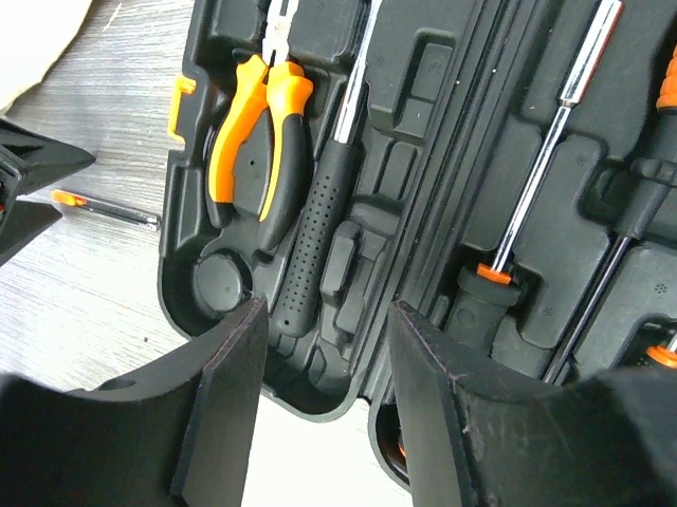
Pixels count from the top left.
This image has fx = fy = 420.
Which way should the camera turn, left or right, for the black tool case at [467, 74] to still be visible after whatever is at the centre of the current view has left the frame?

right

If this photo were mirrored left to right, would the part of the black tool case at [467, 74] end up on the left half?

yes

